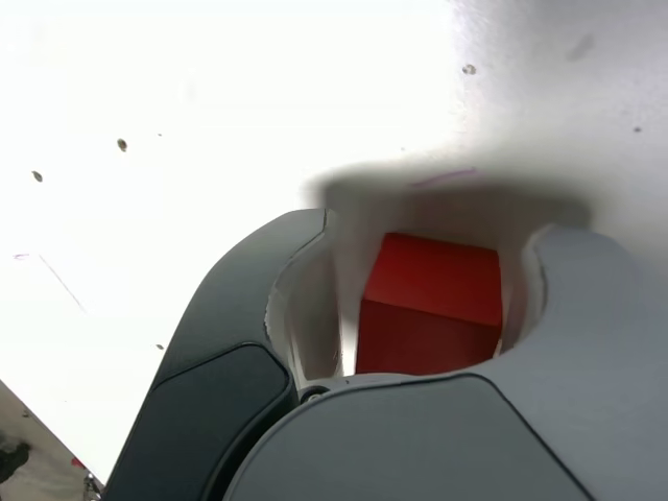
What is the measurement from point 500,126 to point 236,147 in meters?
0.090

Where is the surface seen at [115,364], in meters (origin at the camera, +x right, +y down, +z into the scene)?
(-0.139, 0.074, 0.262)

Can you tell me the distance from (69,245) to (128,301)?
0.041 m

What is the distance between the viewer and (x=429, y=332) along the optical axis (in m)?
0.114

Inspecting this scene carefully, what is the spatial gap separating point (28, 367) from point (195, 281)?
208 millimetres

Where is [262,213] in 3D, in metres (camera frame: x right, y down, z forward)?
(-0.027, -0.015, 0.163)

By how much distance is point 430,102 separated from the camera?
122mm

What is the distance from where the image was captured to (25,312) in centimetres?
26.0

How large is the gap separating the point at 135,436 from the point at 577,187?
13.0 centimetres

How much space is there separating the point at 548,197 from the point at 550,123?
2.3 centimetres

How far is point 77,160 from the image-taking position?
0.579 ft

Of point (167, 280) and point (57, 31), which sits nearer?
point (57, 31)

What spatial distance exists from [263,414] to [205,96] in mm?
118

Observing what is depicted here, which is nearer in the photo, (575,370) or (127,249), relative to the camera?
(575,370)

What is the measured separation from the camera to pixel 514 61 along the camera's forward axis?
0.362 feet

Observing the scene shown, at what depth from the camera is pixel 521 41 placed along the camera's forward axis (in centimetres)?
10.7

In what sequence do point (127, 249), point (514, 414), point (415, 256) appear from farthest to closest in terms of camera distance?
1. point (127, 249)
2. point (415, 256)
3. point (514, 414)

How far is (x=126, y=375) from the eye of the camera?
0.264m

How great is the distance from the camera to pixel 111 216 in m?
0.189

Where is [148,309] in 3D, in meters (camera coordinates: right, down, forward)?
(-0.098, 0.031, 0.219)

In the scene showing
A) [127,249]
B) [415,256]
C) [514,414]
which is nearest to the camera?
[514,414]

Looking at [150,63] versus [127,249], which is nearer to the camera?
[150,63]

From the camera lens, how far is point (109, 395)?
0.288m
